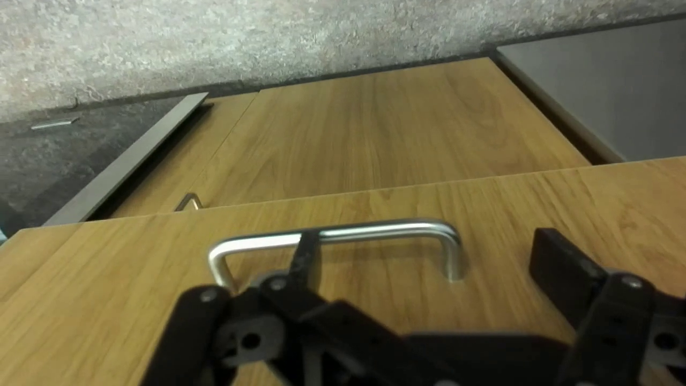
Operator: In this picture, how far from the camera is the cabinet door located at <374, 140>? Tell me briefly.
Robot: It's about 51.8 centimeters away.
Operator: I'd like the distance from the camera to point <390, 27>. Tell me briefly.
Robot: It's 84.2 centimeters away.
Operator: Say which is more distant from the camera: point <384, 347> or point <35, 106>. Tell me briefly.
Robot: Point <35, 106>, I'd say.
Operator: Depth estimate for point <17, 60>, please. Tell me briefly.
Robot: Somewhere near 94.4 centimeters.
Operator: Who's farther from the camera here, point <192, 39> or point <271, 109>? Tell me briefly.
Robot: Point <192, 39>, I'd say.
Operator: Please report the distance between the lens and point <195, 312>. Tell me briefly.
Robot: Around 10.1 centimeters.
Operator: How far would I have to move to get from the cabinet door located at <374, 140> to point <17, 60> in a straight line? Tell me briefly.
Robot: Roughly 96.0 centimeters in a straight line.
